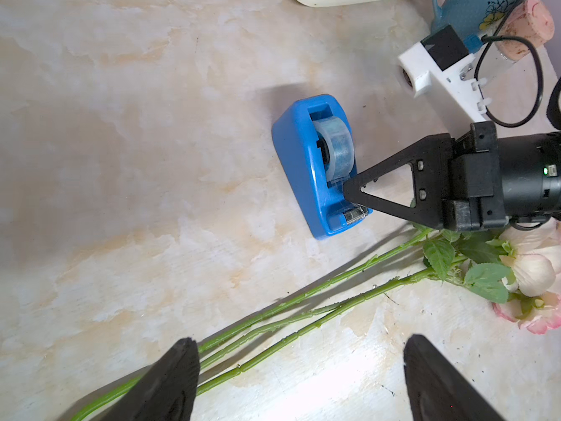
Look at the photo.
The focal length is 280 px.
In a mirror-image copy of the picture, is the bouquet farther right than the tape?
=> no
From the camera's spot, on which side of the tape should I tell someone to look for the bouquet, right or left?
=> right
